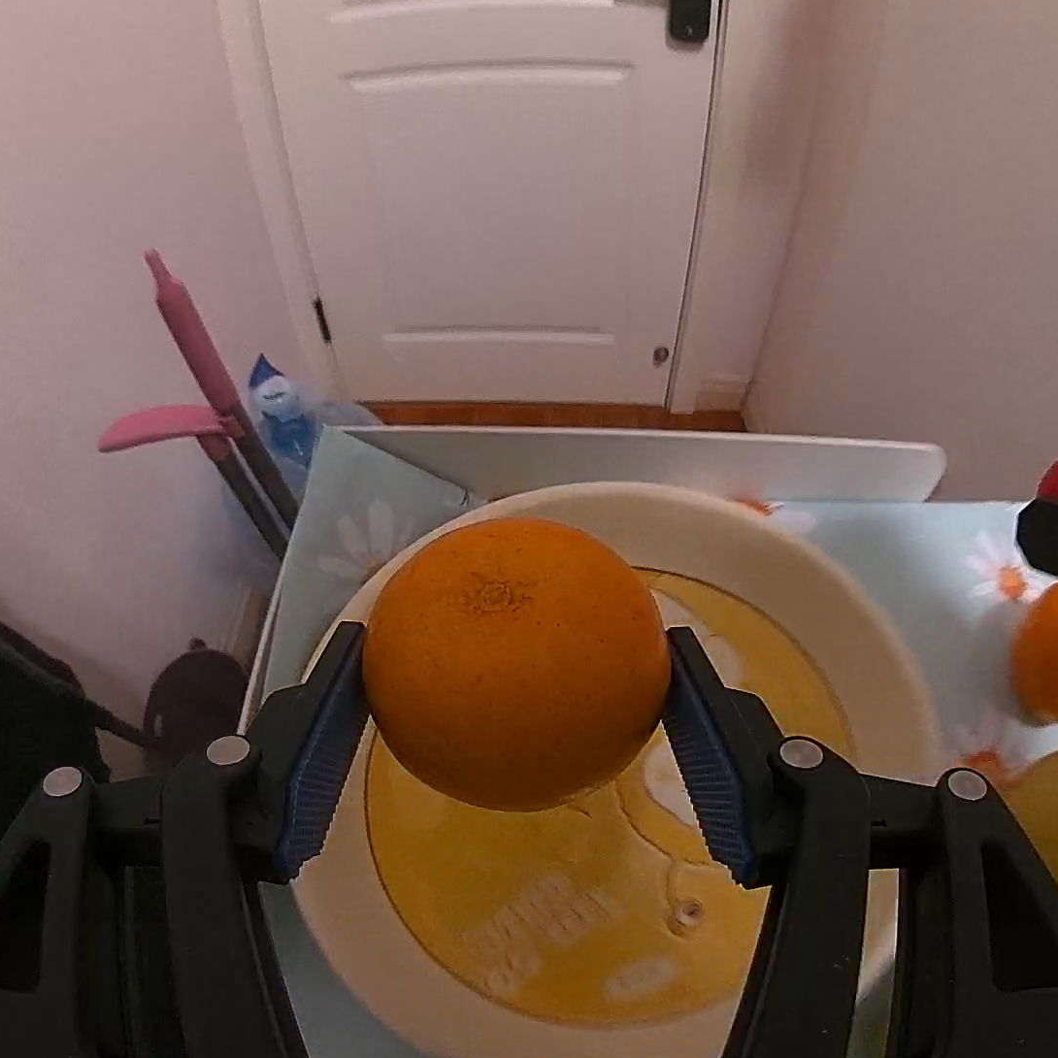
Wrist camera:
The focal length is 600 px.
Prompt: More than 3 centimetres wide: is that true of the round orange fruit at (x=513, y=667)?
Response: yes

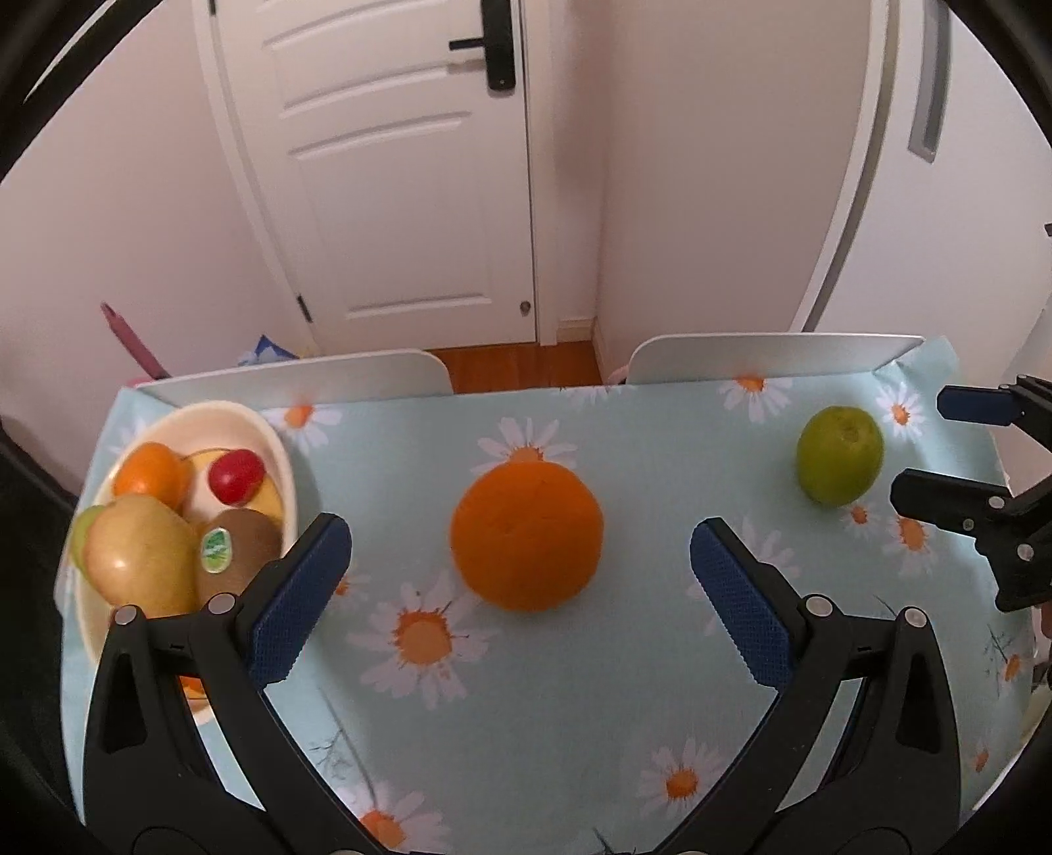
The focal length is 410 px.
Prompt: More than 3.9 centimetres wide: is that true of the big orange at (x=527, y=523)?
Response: yes

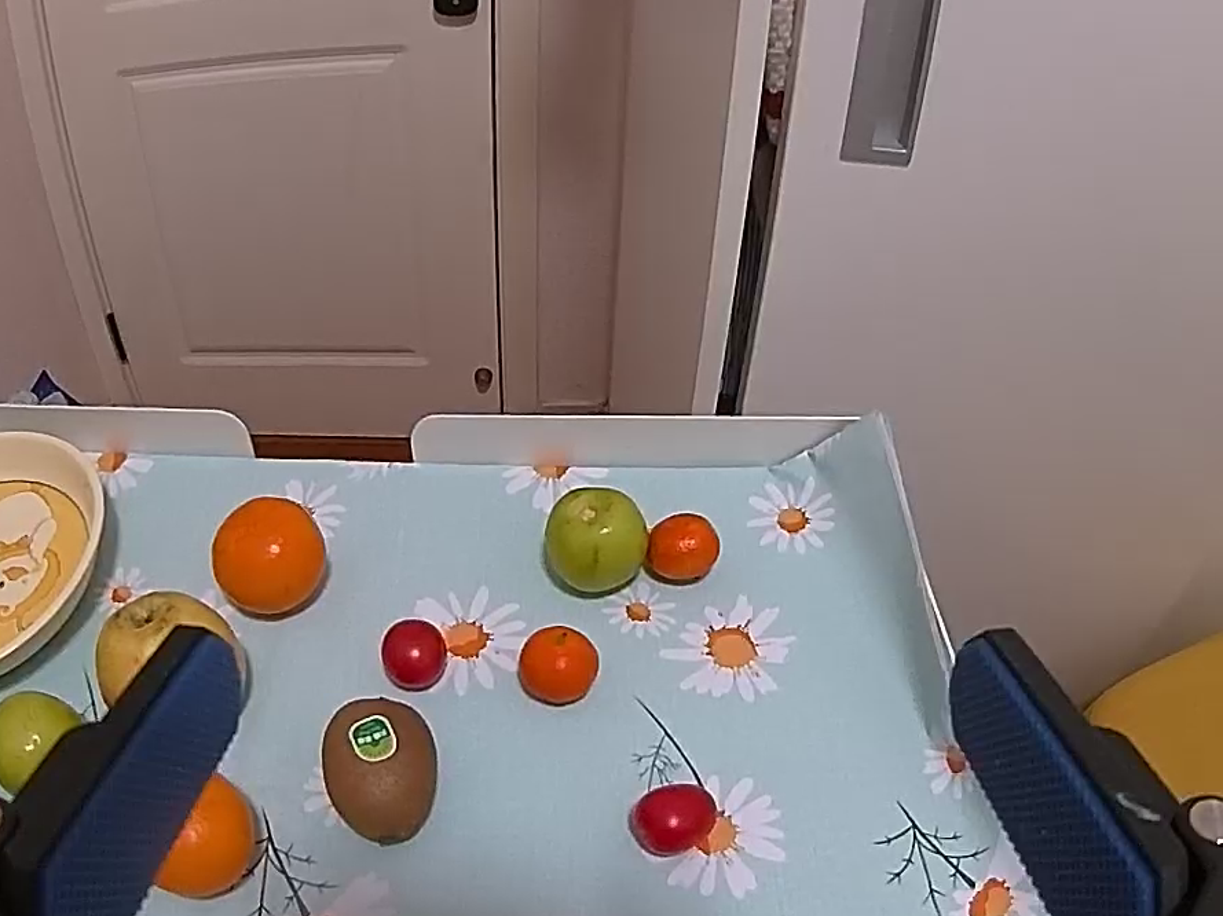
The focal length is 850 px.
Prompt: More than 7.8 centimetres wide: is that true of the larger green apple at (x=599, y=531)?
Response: no

